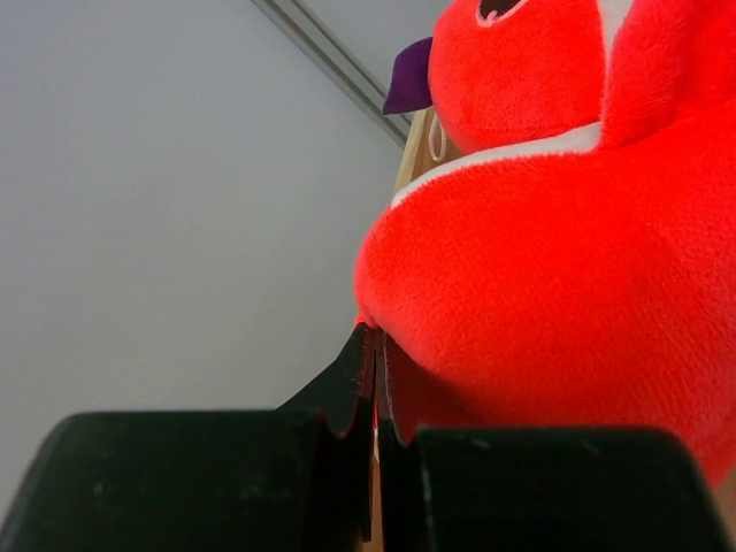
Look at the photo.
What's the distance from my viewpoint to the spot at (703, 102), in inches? That's 3.9in.
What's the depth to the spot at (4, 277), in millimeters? I'd estimate 279mm.
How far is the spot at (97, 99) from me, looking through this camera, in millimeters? Close to 348mm.
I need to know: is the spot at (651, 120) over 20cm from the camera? no
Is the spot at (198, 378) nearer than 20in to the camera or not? yes
